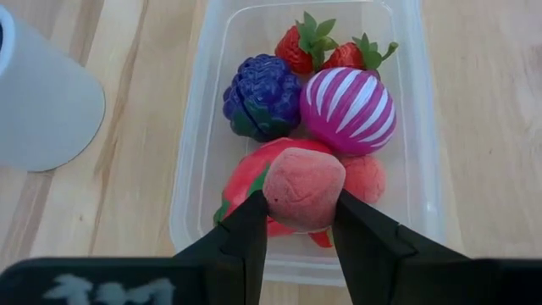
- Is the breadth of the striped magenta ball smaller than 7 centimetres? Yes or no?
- yes
